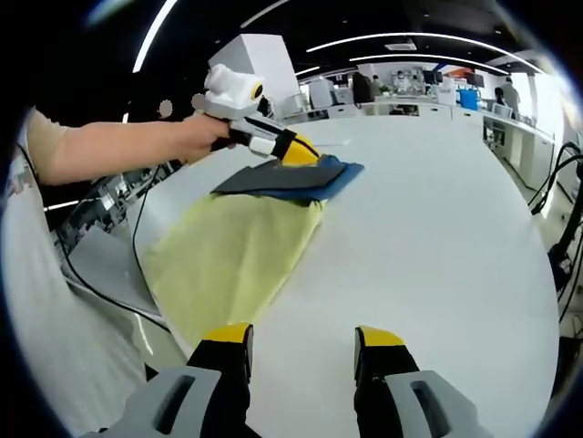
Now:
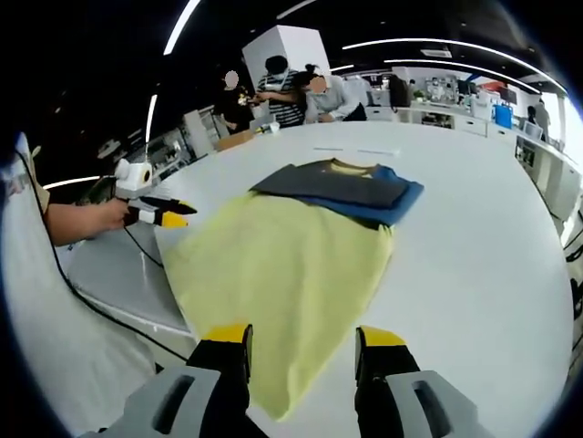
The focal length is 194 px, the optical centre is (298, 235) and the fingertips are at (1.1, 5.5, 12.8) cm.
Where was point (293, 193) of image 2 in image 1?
[245, 189]
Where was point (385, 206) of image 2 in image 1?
[320, 186]
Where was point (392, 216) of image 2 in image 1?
[325, 193]
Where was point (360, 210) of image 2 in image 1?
[298, 193]
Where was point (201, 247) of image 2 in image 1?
[170, 244]
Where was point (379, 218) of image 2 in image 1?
[312, 196]
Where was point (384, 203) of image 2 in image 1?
[319, 184]
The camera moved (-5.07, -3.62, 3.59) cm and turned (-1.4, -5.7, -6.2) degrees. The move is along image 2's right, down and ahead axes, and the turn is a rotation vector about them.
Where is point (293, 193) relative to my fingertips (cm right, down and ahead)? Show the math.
Same point in image 1: (245, 189)
Lens distortion: too large to triangulate
Estimated depth ≈ 35.4 cm
Right of the camera = (x − centre x) × depth ÷ focal length = (293 − 298) × 35.4 ÷ 194 = -0.9 cm
Down from the camera = (y − centre y) × depth ÷ focal length = (193 − 235) × 35.4 ÷ 194 = -7.7 cm
Offset = (right, down, depth) − fingertips = (-0.9, -7.7, 35.4) − (1.1, 5.5, 12.8) = (-2.0, -13.2, 22.6) cm
If I closed now, would that point be between the fingertips? no
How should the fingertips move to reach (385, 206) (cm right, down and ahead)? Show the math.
Same point in image 1: (320, 186)
Lens distortion: too large to triangulate
Estimated depth ≈ 25.2 cm
Right of the camera ≈ 12.3 cm
Down from the camera ≈ -4.1 cm
Offset = (right, down, depth) − fingertips = (12.3, -4.1, 25.2) − (1.1, 5.5, 12.8) = (11.2, -9.6, 12.4) cm
If I closed now, would that point be between the fingertips? no
